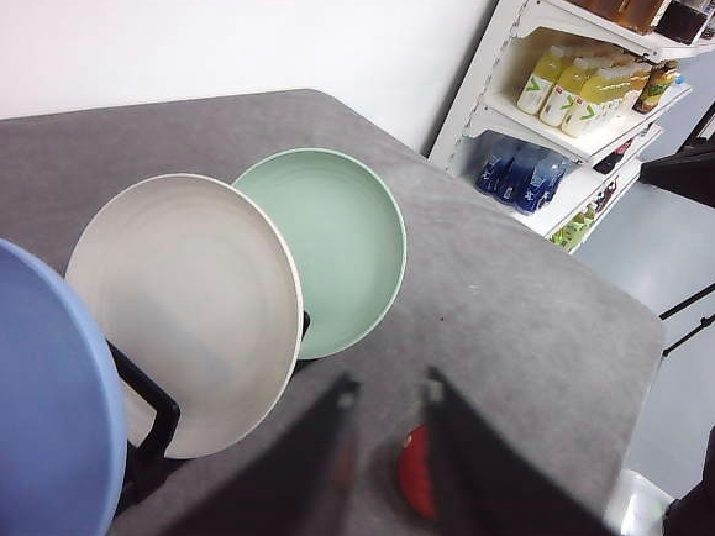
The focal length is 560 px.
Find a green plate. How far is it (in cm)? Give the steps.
Location: (334, 210)
Endpoints: (298, 149), (367, 332)
Apparent size = sqrt((367 - 298)^2 + (332 - 149)^2) = 196 px
True size: about 19.3 cm
Distance from the camera = focal length * true size / apparent size = 560 * 19.3 / 196 = 55.1 cm
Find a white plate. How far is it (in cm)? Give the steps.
Location: (183, 271)
Endpoints: (133, 186), (264, 415)
Apparent size = sqrt((264 - 133)^2 + (415 - 186)^2) = 264 px
True size: about 20.1 cm
Distance from the camera = focal length * true size / apparent size = 560 * 20.1 / 264 = 42.6 cm
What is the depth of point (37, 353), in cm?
31.1
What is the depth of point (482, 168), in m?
2.04
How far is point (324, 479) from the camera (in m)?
0.08
